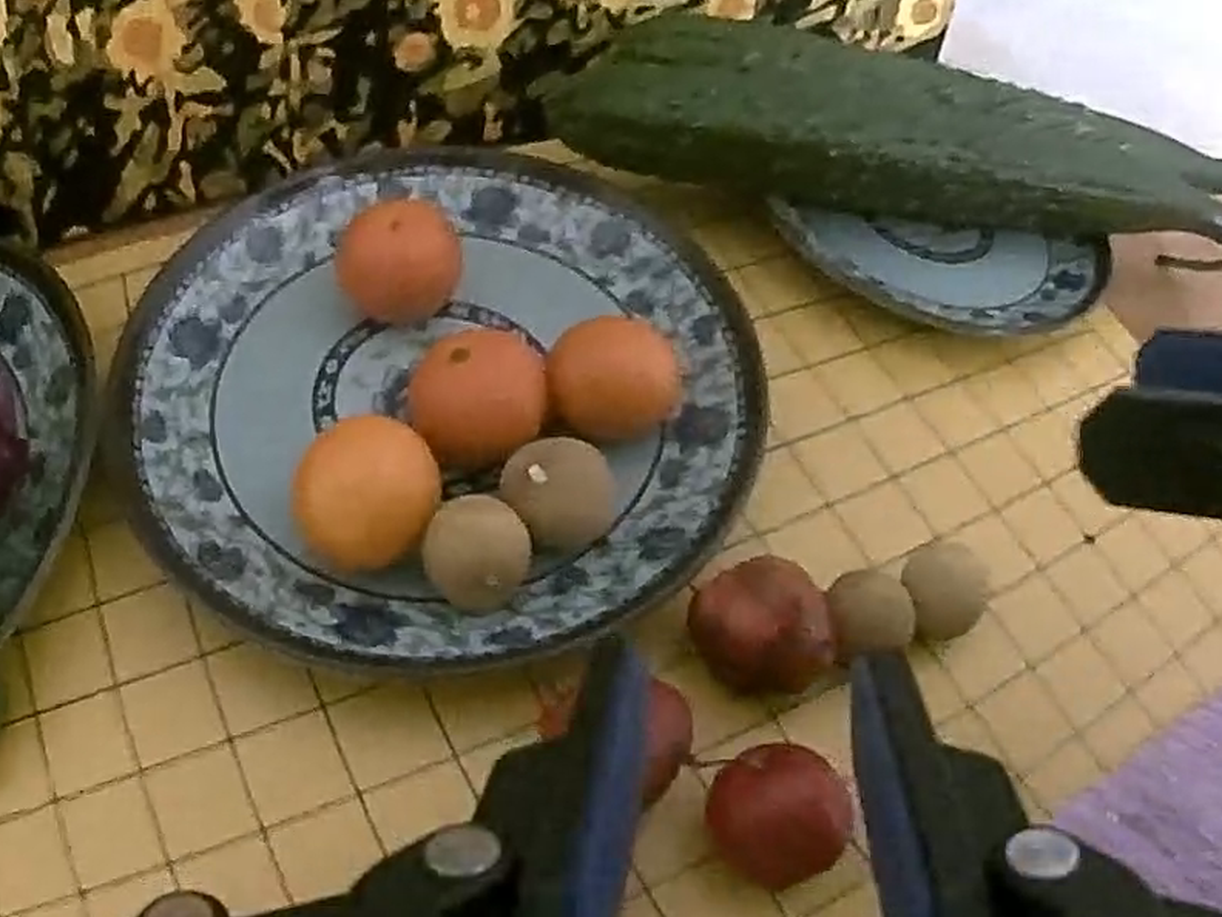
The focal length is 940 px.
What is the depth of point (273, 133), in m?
0.276
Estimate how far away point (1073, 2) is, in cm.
40.1
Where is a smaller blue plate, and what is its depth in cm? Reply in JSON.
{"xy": [951, 278], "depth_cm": 32.7}
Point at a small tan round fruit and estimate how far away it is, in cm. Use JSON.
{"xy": [479, 550], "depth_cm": 19.7}
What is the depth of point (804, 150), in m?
0.284
